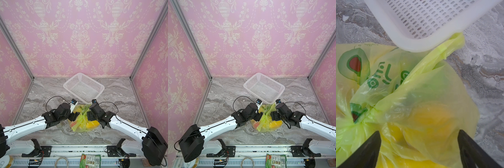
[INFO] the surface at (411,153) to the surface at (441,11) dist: 26.8 centimeters
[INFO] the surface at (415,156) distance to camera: 12.1 centimeters
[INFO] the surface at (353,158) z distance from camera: 6.6 centimeters
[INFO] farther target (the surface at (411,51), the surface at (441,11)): the surface at (441,11)
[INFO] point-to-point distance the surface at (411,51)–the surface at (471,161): 11.0 centimeters
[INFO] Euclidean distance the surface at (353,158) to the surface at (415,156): 7.7 centimeters
